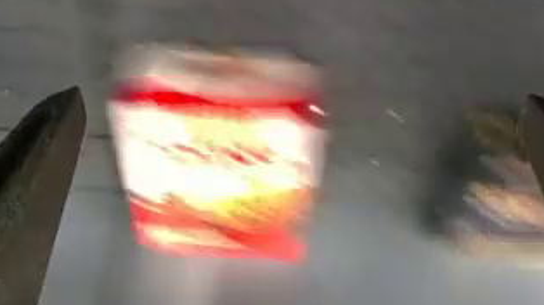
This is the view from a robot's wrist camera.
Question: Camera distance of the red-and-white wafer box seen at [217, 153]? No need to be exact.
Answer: 32 cm

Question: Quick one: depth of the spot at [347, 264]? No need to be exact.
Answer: 41 cm

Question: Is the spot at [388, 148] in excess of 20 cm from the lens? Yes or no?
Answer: Yes

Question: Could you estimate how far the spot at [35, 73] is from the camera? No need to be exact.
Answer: 32 cm

